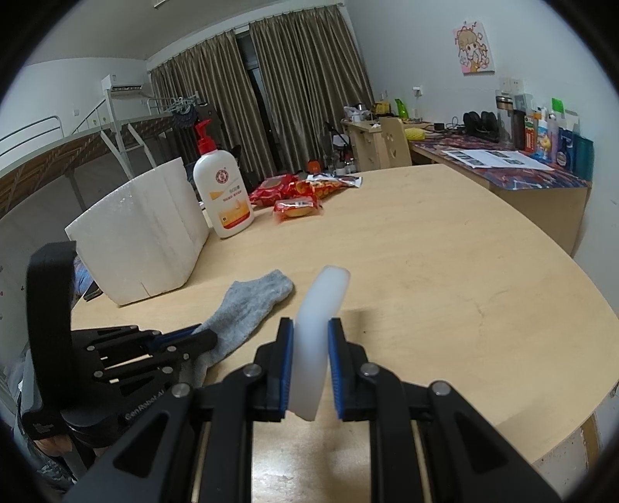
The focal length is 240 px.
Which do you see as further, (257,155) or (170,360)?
(257,155)

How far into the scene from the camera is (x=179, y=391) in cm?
6.0

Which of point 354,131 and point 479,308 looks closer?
point 479,308

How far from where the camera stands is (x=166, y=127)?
2533 mm

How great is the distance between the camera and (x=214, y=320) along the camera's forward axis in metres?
0.195

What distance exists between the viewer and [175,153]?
3.225m

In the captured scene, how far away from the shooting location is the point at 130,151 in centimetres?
137.8

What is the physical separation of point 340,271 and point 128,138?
9.526ft

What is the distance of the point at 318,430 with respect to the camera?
0.122 m

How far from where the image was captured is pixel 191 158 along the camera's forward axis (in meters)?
3.298

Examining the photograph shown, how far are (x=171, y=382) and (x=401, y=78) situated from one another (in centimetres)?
253.0

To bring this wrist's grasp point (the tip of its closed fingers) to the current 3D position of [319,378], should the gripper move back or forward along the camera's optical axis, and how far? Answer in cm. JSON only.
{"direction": "back", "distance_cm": 2.5}

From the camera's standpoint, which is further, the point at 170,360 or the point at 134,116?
the point at 134,116

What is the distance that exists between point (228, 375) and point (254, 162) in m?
3.766

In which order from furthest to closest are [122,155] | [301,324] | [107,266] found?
[122,155], [107,266], [301,324]

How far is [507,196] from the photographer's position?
1.097ft

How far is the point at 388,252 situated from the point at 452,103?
150.1cm

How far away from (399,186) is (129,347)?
462 mm

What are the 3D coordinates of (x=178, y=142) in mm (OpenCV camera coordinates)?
(-2196, -2023, 3129)

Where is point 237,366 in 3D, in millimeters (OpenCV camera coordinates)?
(-60, 84, 175)

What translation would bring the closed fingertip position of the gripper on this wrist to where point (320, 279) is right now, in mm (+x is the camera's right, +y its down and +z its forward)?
(6, -26, 20)

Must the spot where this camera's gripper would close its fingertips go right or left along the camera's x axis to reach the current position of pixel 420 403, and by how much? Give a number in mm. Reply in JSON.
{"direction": "right", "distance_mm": 34}

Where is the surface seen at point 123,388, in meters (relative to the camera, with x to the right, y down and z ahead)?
(-0.111, 0.074, 0.094)

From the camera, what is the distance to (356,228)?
313 mm

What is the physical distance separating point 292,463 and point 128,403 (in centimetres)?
10.1

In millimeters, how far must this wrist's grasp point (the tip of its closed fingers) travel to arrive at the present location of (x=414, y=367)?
81

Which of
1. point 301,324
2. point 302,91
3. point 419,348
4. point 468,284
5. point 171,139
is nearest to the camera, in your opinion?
point 301,324
